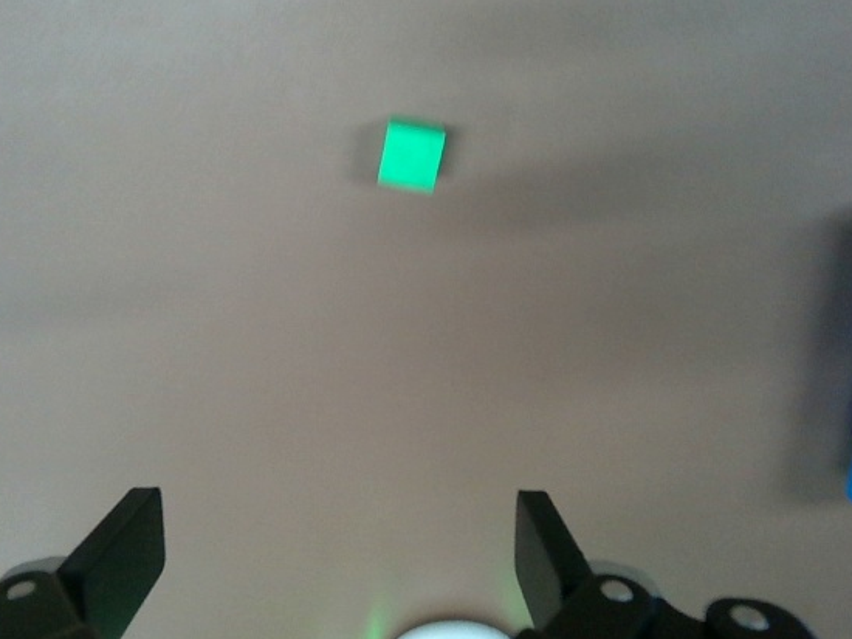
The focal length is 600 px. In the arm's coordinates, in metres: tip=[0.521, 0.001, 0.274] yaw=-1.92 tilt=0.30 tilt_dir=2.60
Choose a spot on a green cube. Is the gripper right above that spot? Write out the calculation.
Green cube: pixel (409, 157)
Spot straight below the gripper: (385, 242)
Gap right in the image ≈ 0.017 m
Gap up in the image ≈ 0.062 m
Image right, in the arm's axes = (cos(yaw), sin(yaw)) = (cos(-1.92), sin(-1.92)) = (-0.342, -0.940)
Image up, in the arm's axes = (-sin(yaw), cos(yaw)) = (0.940, -0.342)
Move = gap right × image right + gap up × image up = 0.017 × (-0.342, -0.940) + 0.062 × (0.940, -0.342) = (0.052, -0.037) m
Target = tip + move = (0.521, 0.001) + (0.052, -0.037) = (0.573, -0.036) m
Length of the move = √(0.052² + (-0.037)²) = 0.064 m
Lined up (within 0.02 m)? 0.064 ≥ 0.02, so no
